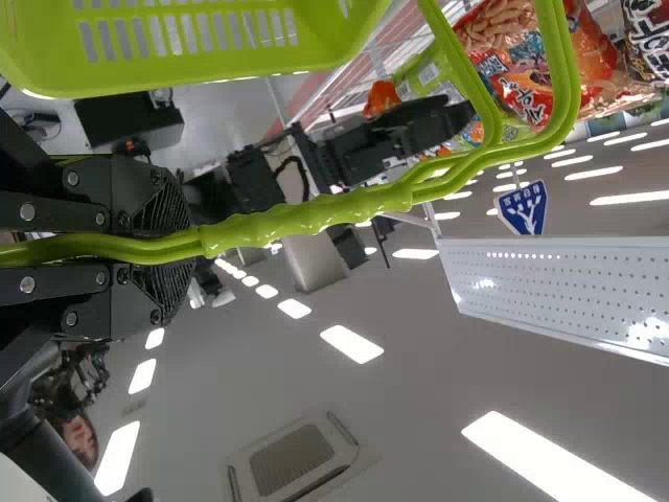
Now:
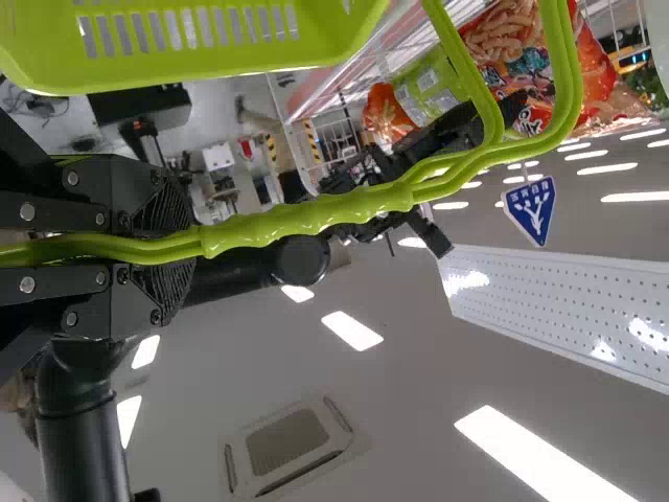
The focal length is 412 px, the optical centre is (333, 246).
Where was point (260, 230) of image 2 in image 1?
moved
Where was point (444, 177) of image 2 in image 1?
moved
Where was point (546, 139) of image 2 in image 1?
moved
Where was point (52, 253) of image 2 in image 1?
on the gripper
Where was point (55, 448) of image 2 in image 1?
moved
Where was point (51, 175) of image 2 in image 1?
on the gripper
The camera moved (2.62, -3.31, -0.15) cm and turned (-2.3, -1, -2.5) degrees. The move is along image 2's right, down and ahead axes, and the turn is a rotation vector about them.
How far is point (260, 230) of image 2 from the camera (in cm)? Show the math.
Match in image 1: it moved, so can't triangulate
Estimated depth ≈ 14.9 cm
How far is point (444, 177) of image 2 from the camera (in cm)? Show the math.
Match in image 1: it moved, so can't triangulate
Estimated depth ≈ 16.2 cm
